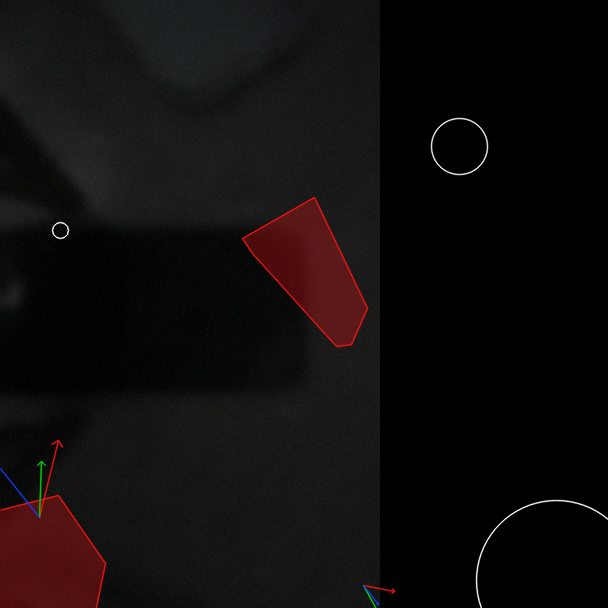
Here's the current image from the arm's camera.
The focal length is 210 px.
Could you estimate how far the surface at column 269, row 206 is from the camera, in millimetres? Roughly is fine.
About 101 mm.
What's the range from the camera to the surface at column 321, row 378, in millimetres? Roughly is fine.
About 101 mm.
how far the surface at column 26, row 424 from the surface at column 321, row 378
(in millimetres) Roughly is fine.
About 129 mm.
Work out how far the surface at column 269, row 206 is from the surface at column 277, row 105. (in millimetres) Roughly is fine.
About 48 mm.
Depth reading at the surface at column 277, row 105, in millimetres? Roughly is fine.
About 101 mm.
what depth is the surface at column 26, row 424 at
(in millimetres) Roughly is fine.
About 98 mm.
